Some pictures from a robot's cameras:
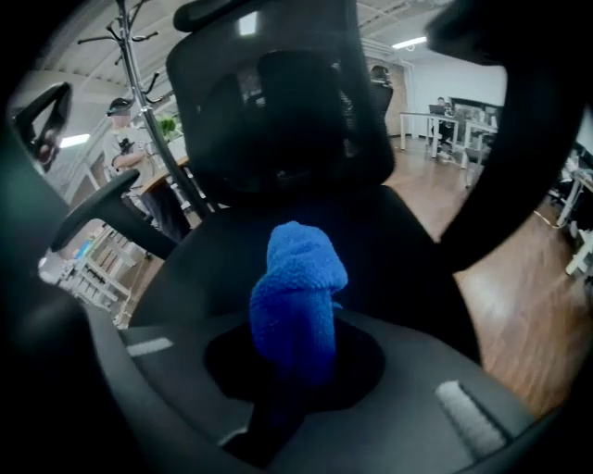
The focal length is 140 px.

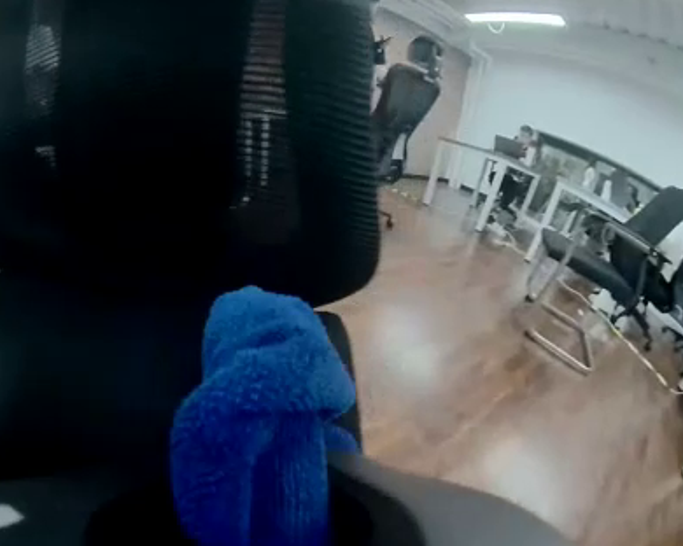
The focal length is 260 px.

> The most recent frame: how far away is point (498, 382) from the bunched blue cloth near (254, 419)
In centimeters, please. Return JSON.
{"value_cm": 125.8}
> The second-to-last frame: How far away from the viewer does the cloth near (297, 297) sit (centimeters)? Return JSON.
{"value_cm": 6.4}
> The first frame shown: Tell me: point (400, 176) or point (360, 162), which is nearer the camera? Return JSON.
{"value": "point (360, 162)"}
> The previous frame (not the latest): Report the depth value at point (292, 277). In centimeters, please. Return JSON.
{"value_cm": 6.7}
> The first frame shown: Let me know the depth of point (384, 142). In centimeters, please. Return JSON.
{"value_cm": 21.9}
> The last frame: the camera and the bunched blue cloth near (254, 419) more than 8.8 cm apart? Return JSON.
{"value": false}
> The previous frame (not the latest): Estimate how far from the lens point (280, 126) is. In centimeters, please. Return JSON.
{"value_cm": 22.1}
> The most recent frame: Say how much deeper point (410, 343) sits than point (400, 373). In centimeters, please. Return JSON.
{"value_cm": 15.1}
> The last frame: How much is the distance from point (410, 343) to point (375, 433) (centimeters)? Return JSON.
{"value_cm": 46.1}
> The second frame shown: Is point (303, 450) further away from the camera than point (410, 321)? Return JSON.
{"value": false}
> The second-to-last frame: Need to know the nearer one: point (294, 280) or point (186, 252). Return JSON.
{"value": "point (294, 280)"}
